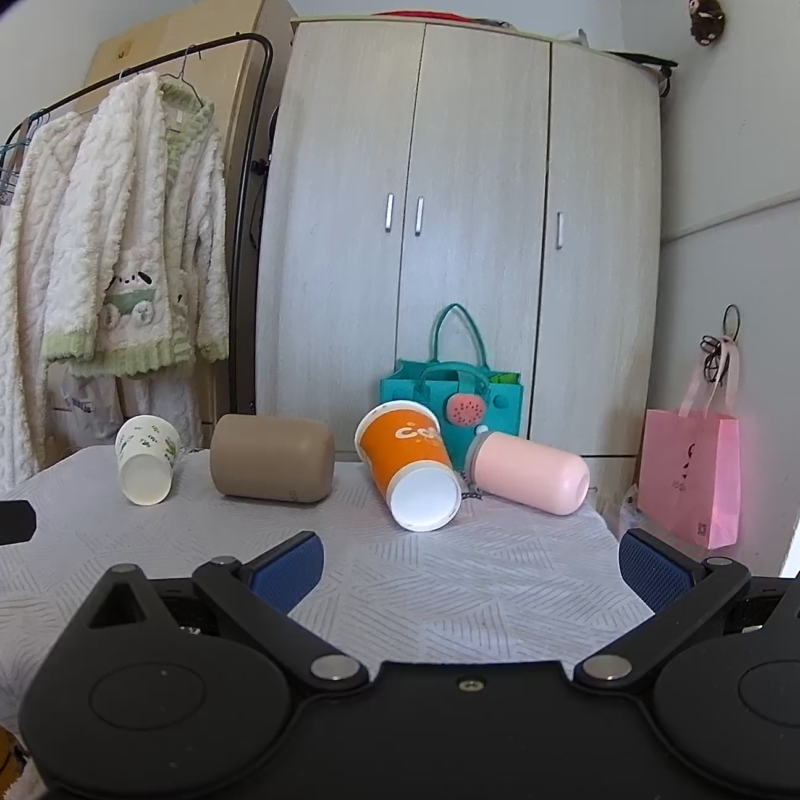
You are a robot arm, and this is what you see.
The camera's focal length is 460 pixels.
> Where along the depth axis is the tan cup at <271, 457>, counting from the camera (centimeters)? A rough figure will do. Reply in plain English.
Relative to the camera, the tan cup at <271, 457> sits at a depth of 37 centimeters.
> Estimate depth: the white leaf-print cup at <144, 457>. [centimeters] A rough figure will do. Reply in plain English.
Relative to the camera, the white leaf-print cup at <144, 457> sits at a depth of 33 centimeters.
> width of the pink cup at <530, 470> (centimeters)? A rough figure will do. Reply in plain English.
Edge to edge, the pink cup at <530, 470> spans 6 centimeters.
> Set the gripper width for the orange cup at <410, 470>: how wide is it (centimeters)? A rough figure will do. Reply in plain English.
The orange cup at <410, 470> has a width of 7 centimeters.
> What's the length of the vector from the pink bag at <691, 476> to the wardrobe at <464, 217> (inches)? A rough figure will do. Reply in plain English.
The wardrobe at <464, 217> lies at a distance from the pink bag at <691, 476> of about 31 inches.
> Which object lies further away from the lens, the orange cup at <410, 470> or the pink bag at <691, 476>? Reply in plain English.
Seen from the camera, of the orange cup at <410, 470> and the pink bag at <691, 476> the further one is the pink bag.
